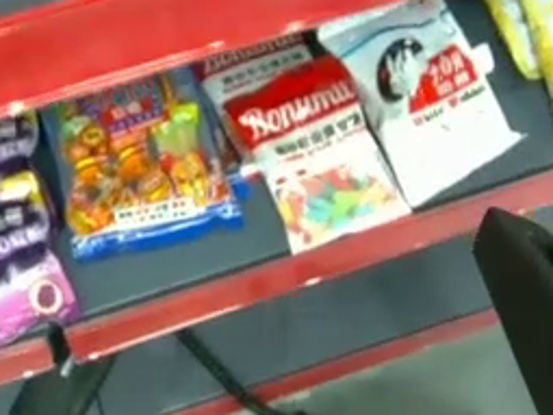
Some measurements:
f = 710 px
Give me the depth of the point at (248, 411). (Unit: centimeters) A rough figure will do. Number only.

108

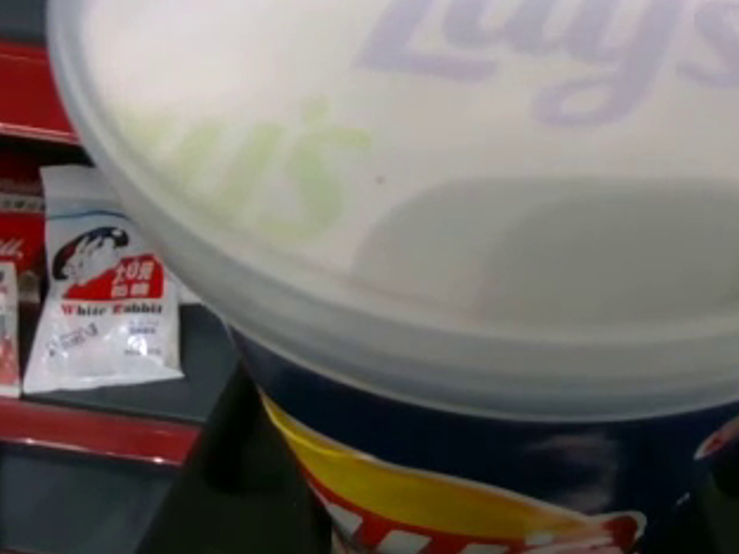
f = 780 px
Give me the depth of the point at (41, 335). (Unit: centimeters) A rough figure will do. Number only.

71

